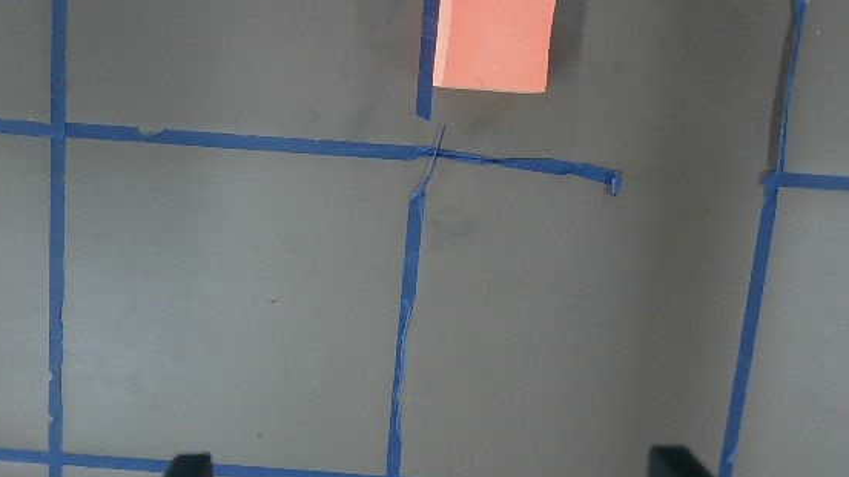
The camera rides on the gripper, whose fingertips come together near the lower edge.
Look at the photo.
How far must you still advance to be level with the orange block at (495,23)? 0.265 m
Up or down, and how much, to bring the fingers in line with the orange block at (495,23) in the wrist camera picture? 0.139 m up
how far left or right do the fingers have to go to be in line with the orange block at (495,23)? 0.056 m right
